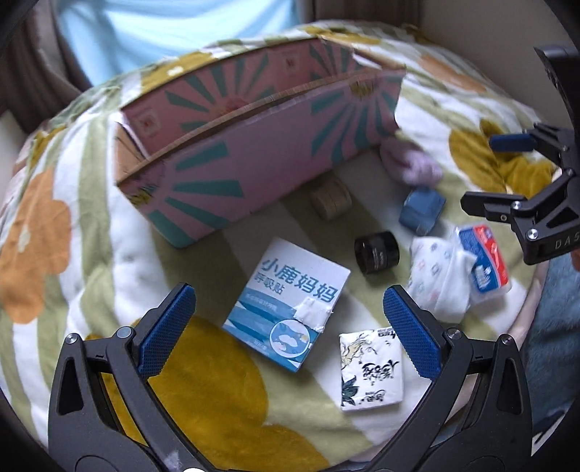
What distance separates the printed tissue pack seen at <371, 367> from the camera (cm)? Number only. 12.6
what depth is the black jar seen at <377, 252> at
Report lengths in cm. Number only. 17.5
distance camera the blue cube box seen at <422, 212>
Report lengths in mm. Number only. 188
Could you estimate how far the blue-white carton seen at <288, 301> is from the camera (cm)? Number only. 15.2
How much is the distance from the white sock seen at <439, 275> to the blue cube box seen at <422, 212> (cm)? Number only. 6.9
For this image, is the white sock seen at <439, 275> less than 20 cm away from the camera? Yes.
